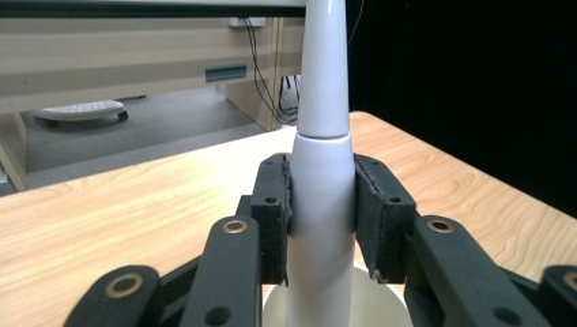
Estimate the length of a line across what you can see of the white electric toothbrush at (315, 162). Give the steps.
Actual size ≈ 2.0 cm
Edge pixels: (290, 162), (353, 164)
Size in the image = √((353 - 290)² + (164 - 162)²) = 63 px
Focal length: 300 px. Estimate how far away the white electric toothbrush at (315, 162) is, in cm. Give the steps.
Distance = focal length · actual size / size in the image = 300 · 2.0 / 63 = 9.5 cm
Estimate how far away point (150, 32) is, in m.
1.184
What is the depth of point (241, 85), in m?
1.889
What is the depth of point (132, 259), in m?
0.264
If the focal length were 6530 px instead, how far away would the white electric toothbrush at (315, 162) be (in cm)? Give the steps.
Distance = focal length · actual size / size in the image = 6530 · 2.0 / 63 = 207.3 cm
